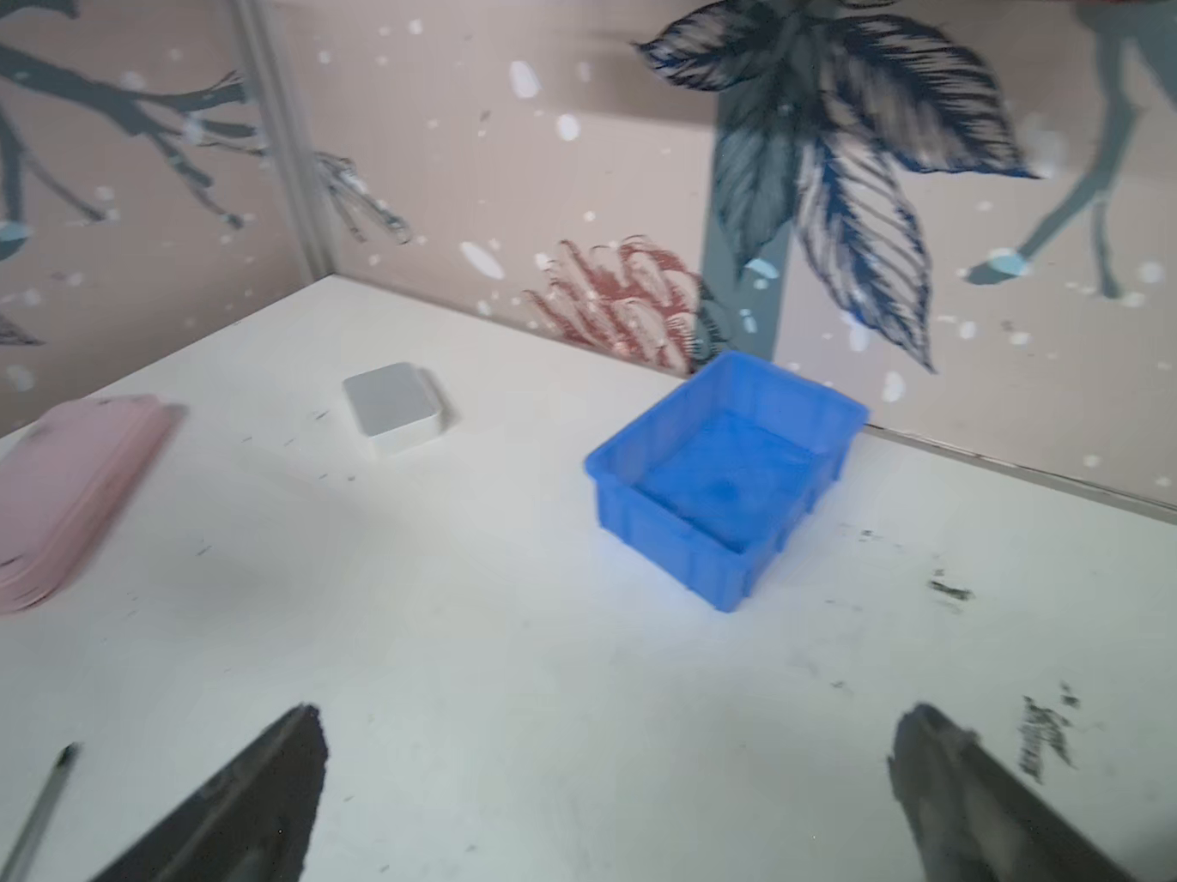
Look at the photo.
The true width of the blue bin is 0.139 m.
Of the screwdriver and the pink case, the camera is closer to the screwdriver.
